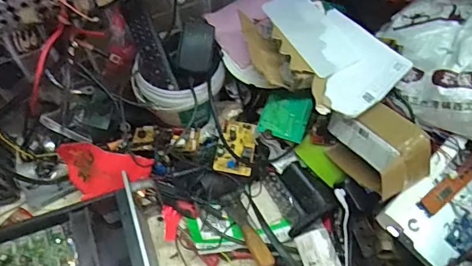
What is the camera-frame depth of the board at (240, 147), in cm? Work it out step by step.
Edges: (241, 122), (231, 174)
Real size parallel to the image plane ~ 8.3 cm
Apparent size = sqrt((241 - 231)**2 + (174 - 122)**2) = 53 px
Focal length ~ 430 px
Distance = focal length * real size / apparent size = 430 * 8.3 / 53 = 67.3 cm
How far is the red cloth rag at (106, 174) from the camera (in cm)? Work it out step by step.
Edges: (62, 160), (154, 160)
Real size parallel to the image plane ~ 14.3 cm
Apparent size = 154 - 62 = 92 px
Distance = focal length * real size / apparent size = 430 * 14.3 / 92 = 66.8 cm
